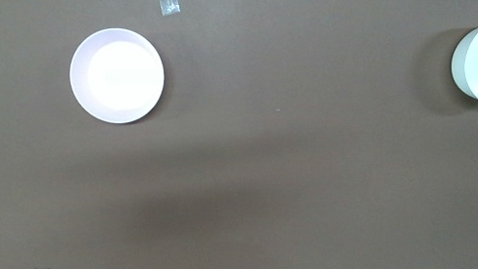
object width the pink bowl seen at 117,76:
12.6 cm
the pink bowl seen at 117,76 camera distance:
51.9 cm
